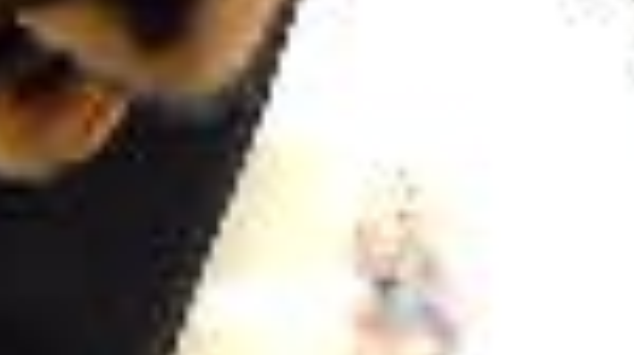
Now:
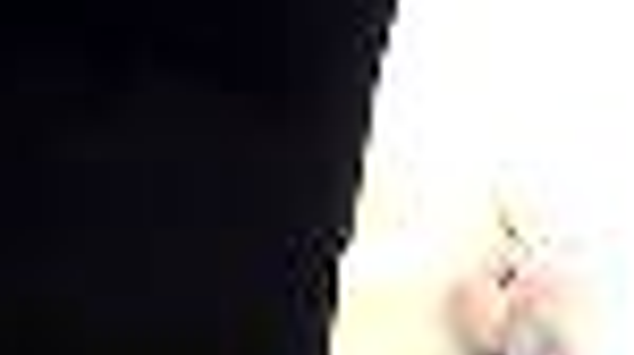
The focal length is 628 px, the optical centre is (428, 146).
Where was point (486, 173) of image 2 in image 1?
[394, 148]
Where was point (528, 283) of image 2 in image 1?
[414, 219]
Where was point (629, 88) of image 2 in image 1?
[519, 94]
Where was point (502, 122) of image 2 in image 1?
[410, 111]
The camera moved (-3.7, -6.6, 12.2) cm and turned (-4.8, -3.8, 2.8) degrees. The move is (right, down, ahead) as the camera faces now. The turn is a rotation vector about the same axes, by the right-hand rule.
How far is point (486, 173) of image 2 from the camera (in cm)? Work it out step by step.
In image 1: (394, 148)
Lens distortion: small
Without the rotation = (394, 148) rotated by (4.8, 3.8, -2.8) degrees = (435, 96)
Parallax in y = 96 − 173 = -77 px
Pixels from centre = 96 − 146 = -50 px
Depth = (focal length × move down − pixels from centre × move ahead) ÷ parallax = (628 × (-6.6) − (-50) × 12.2) ÷ (-77) = (-4144.8 − (-610)) ÷ (-77) = -3534.8 ÷ (-77) = 45.9 cm
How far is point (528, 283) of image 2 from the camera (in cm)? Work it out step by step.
In image 1: (414, 219)
Lens distortion: small
Without the rotation = (414, 219) rotated by (4.8, 3.8, -2.8) degrees = (458, 166)
Parallax in y = 166 − 283 = -117 px
Pixels from centre = 166 − 146 = 20 px
Depth = (focal length × move down − pixels from centre × move ahead) ÷ parallax = (628 × (-6.6) − 20 × 12.2) ÷ (-117) = (-4144.8 − 244) ÷ (-117) = -4388.8 ÷ (-117) = 37.5 cm
